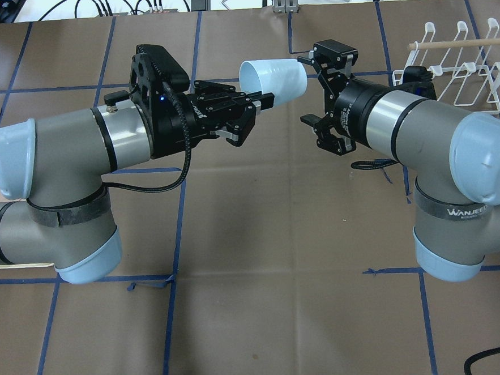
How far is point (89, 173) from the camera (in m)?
0.428
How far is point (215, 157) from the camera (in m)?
0.904
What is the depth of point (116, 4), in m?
1.222
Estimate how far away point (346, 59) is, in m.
0.484
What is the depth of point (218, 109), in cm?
49.8
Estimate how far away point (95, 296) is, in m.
0.792
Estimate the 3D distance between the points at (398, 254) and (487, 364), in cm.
23.8
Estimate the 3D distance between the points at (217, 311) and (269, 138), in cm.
38.9
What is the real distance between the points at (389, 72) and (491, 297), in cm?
54.5
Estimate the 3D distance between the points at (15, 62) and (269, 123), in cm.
70.9
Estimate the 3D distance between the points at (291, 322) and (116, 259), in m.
0.389
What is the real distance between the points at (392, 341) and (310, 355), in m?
0.153
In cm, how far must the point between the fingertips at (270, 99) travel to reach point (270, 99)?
1.5
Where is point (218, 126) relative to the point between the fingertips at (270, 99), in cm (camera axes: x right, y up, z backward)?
-6.1, -4.7, 7.7
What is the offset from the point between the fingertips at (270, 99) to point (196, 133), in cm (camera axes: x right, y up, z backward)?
-8.6, -5.7, 8.6
